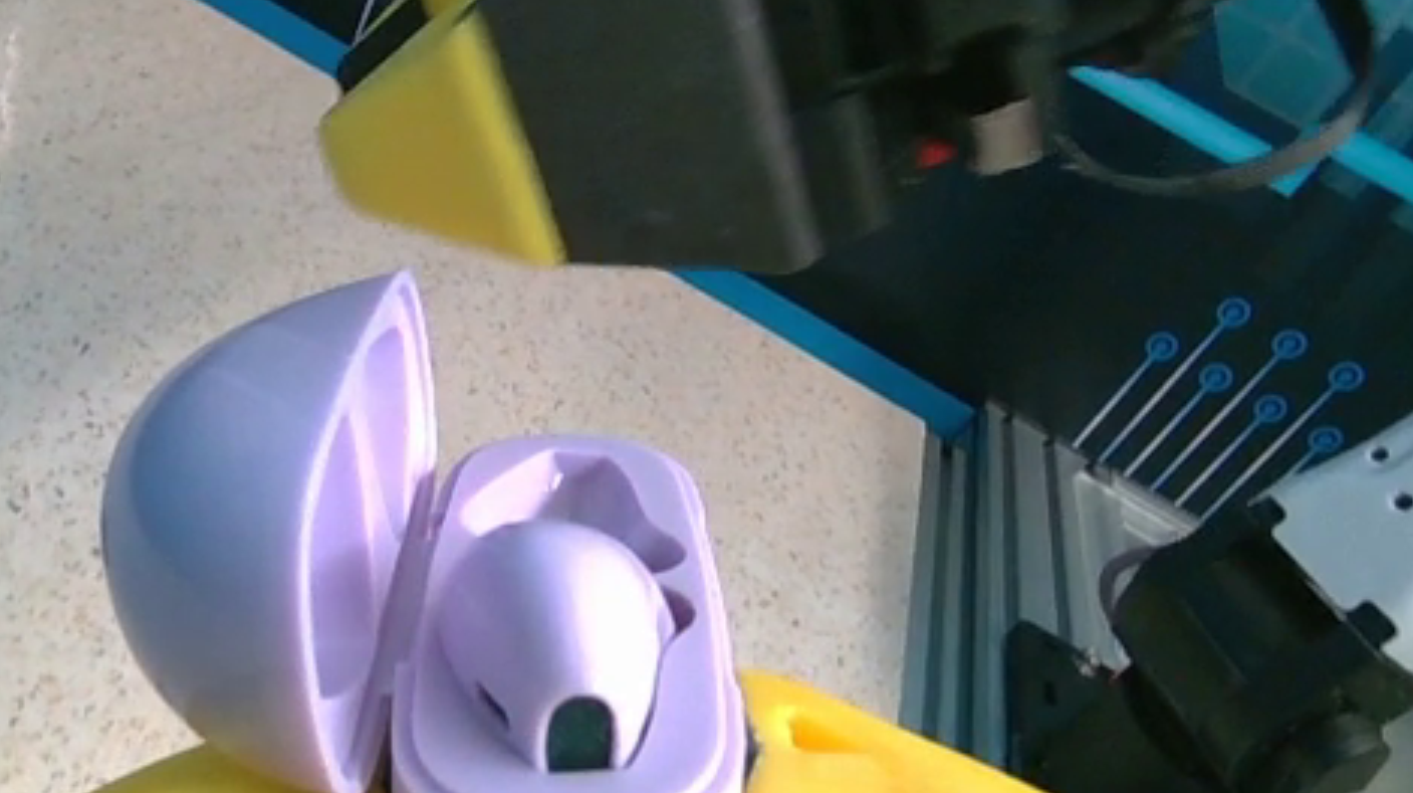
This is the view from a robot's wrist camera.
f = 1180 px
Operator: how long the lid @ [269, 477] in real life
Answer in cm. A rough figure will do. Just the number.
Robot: 3
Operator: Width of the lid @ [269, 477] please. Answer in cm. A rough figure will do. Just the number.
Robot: 2
